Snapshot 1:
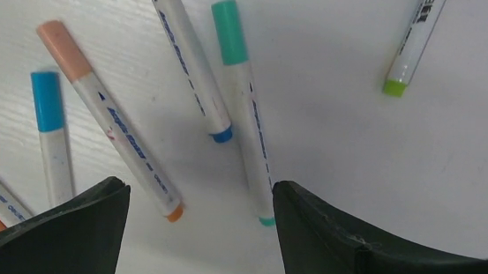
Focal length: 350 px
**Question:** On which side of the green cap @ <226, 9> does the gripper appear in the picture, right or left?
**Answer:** left

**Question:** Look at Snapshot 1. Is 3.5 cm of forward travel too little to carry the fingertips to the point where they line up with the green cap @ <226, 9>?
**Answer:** yes

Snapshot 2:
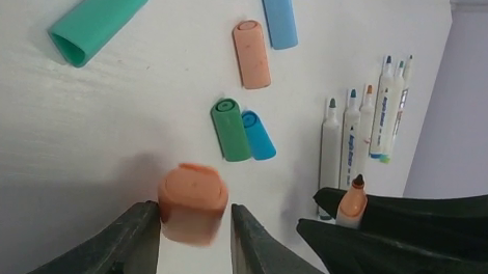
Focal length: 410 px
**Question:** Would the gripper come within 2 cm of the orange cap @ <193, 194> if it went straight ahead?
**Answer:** yes

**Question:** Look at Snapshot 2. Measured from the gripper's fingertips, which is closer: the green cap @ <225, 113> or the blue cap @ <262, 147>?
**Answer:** green cap

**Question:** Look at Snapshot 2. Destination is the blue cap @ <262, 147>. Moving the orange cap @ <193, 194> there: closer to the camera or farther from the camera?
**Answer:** farther

